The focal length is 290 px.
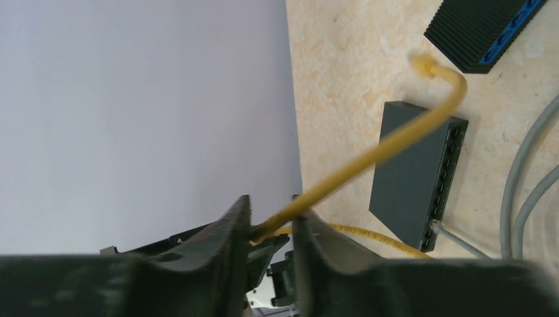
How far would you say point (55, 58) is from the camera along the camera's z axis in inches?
24.68

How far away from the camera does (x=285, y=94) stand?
78.3cm

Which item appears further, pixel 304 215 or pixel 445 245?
pixel 445 245

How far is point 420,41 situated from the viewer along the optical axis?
31.8 cm

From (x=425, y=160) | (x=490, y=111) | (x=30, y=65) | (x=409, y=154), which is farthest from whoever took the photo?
(x=30, y=65)

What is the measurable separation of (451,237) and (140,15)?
0.766 m

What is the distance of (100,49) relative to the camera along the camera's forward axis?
0.652 metres

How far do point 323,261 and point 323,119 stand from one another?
53.2 centimetres

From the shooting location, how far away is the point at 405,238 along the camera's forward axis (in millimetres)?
345

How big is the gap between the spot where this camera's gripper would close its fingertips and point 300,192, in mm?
668

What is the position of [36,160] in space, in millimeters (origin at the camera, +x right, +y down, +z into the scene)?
(-540, -1, 626)

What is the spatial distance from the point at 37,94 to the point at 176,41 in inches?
12.79

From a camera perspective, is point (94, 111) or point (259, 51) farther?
point (259, 51)

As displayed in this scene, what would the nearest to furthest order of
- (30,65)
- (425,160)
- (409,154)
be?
(425,160), (409,154), (30,65)

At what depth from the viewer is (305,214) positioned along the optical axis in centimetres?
11.5

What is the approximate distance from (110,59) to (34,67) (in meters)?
0.151

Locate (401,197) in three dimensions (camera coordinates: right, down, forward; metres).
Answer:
(0.147, 0.044, 0.342)

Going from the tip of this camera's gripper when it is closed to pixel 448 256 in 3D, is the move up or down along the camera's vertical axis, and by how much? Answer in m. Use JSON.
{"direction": "down", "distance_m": 0.086}

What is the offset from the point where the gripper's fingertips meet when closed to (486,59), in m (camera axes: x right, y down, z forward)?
(0.179, -0.106, 0.090)

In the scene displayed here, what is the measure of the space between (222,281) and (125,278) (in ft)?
0.128

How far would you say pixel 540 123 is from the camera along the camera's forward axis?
0.693ft

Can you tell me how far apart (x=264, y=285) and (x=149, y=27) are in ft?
2.086

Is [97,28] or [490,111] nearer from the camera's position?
[490,111]

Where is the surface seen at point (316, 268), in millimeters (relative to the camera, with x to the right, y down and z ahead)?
(9, 26, 68)

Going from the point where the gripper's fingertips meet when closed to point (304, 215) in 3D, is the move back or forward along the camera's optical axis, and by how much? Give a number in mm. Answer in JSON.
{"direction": "back", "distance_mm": 35}

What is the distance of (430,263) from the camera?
3.4cm

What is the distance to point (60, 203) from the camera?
64.3 centimetres
